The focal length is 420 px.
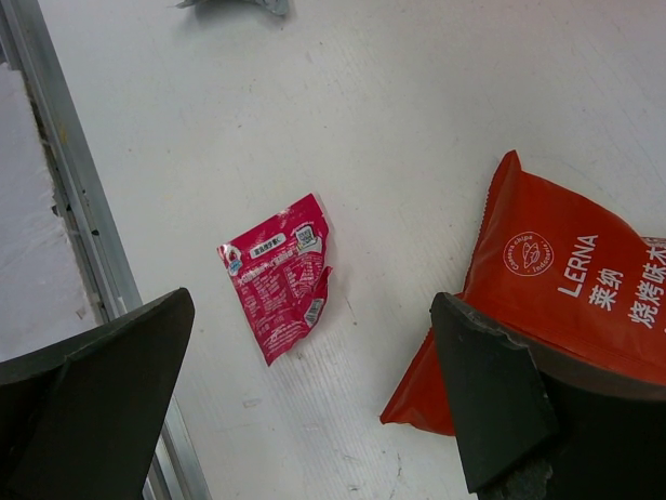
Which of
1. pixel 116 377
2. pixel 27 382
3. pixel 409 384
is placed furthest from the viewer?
pixel 409 384

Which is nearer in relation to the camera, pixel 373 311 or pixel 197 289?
pixel 373 311

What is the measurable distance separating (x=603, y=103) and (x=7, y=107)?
511 mm

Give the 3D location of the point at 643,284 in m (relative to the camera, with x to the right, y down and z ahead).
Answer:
(0.153, 0.017, 0.207)

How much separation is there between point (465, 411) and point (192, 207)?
0.943 ft

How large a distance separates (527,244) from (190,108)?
28.5 cm

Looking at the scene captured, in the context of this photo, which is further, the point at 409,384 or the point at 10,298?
the point at 10,298

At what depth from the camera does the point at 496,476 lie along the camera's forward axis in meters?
0.093

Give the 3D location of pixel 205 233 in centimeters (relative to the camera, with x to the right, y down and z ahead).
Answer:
(-10.2, -1.3, 34.1)

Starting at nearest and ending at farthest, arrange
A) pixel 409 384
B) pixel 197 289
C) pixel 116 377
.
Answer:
pixel 116 377 → pixel 409 384 → pixel 197 289

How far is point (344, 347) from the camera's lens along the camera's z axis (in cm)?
30.8

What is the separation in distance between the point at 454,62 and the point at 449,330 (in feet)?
0.848

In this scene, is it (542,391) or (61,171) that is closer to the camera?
(542,391)

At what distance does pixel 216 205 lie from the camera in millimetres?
342

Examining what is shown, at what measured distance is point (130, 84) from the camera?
0.374 metres

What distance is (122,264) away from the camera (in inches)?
13.96

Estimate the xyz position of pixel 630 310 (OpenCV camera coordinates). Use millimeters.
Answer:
(144, 29, 203)

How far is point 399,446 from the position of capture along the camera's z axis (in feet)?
0.958

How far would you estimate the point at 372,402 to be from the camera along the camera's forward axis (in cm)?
29.9

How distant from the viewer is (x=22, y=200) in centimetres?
37.8

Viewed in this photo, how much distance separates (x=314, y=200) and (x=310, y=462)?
0.191m

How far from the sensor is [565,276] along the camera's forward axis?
8.57 inches

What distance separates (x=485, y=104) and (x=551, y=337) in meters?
0.181
